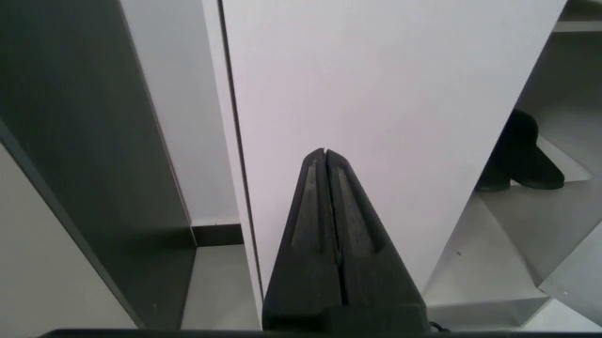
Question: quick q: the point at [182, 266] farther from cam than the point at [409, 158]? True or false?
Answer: true

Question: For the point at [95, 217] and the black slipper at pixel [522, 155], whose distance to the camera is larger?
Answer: the black slipper at pixel [522, 155]

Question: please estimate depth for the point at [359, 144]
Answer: 12.2 inches

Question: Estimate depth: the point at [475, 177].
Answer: 13.5 inches

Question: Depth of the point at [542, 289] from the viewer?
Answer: 21.3 inches

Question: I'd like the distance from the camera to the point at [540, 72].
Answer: 21.4 inches

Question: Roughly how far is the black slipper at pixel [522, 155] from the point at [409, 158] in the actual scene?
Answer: 10.8 inches

